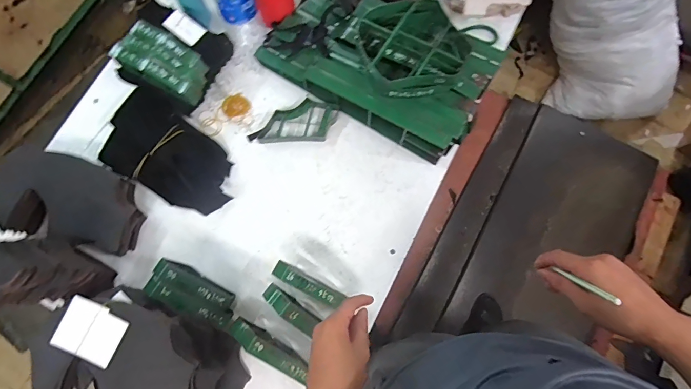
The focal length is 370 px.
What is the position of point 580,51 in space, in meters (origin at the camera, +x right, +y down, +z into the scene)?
(0.983, -0.599, 1.536)

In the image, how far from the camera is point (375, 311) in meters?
0.775

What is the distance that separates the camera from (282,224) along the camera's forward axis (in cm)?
82.6

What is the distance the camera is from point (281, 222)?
828 mm

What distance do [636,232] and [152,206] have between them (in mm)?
1795

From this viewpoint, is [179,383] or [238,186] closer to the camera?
[179,383]

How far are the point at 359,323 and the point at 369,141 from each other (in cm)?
48.9

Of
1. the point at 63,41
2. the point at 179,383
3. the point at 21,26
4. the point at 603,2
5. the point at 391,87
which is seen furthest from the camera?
the point at 63,41

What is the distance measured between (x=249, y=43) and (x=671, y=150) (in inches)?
77.26

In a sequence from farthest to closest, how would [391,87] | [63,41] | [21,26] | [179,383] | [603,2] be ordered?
[63,41]
[21,26]
[603,2]
[391,87]
[179,383]

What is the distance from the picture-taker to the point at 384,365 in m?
0.640

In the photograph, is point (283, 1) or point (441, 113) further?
point (283, 1)

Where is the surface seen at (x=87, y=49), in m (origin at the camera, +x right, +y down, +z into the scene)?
(-1.346, -0.755, 1.917)

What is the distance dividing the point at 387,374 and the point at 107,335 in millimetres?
449

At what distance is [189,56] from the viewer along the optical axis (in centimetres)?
79.2

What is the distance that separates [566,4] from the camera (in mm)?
1467

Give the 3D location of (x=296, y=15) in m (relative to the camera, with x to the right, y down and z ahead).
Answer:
(-0.124, -0.449, 0.924)

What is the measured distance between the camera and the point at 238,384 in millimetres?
752

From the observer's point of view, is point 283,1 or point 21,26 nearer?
point 283,1

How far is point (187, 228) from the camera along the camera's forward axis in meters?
0.835

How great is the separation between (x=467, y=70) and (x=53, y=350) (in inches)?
35.38

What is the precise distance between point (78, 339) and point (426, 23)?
88.5cm

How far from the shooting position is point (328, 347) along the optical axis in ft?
1.442
